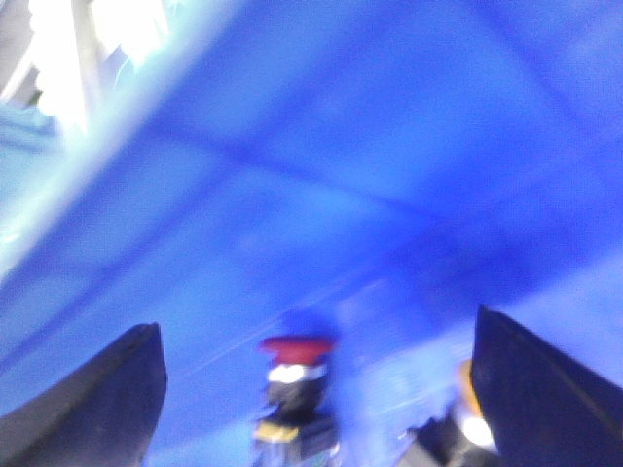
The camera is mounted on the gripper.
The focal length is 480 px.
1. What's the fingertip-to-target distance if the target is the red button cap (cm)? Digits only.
12.8
